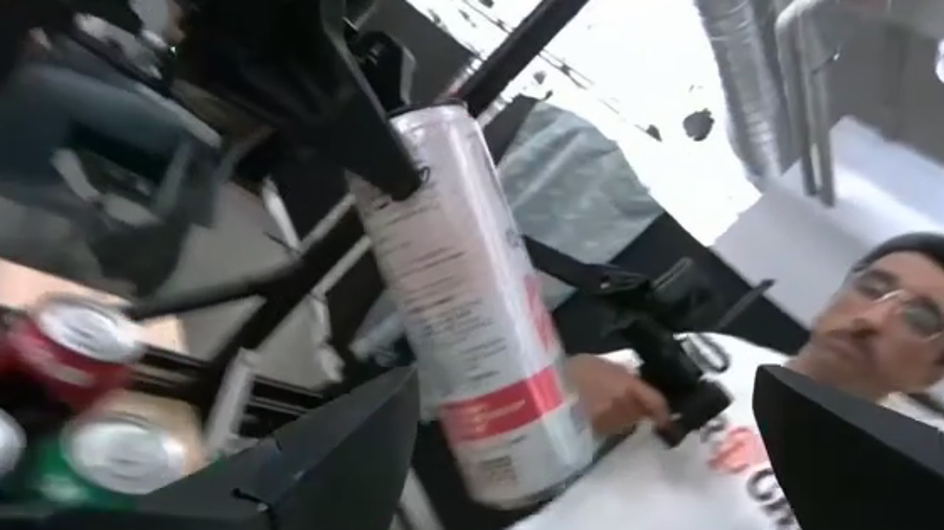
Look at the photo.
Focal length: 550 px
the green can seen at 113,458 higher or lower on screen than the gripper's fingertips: Lower.
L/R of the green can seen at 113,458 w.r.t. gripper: Left.
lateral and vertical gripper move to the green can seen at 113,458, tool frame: Left 223 mm, down 111 mm.
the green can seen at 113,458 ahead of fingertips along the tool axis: 127 mm.
